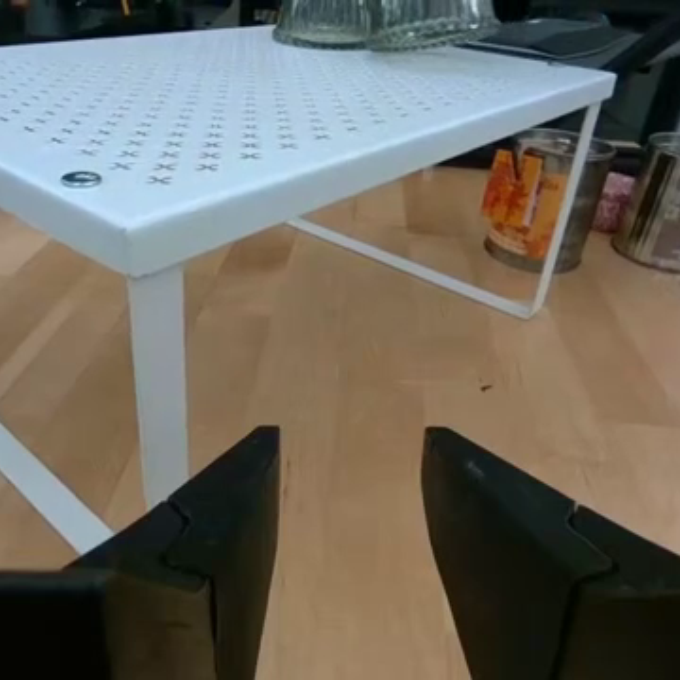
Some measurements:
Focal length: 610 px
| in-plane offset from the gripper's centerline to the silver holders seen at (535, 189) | 16.4 centimeters to the right and 1.2 centimeters up |
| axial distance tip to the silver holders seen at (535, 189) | 35.6 centimeters |
